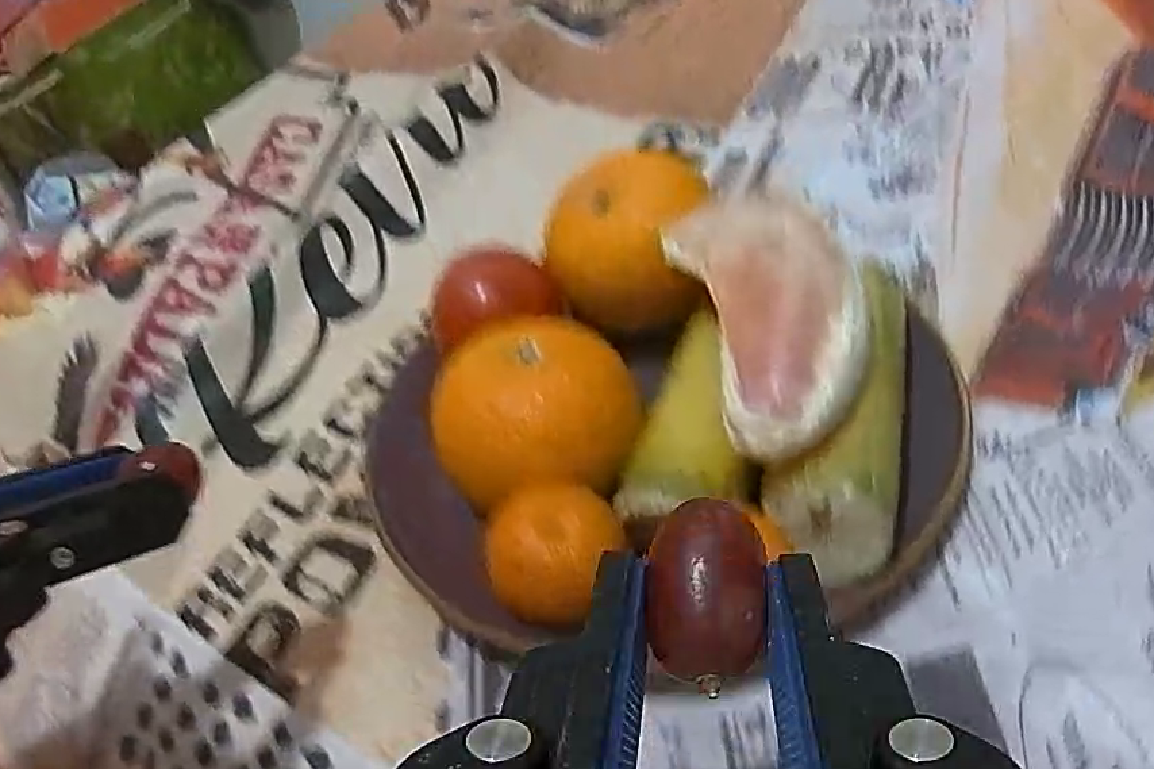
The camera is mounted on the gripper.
After a quarter turn counterclockwise, is the peeled pomelo segment above or below the red tomato at (484, 285)?
Options: below | above
above
In a mirrored copy of the camera image, which side of the peeled pomelo segment would the red tomato at (484, 285) appear on: left or right?
Options: left | right
right
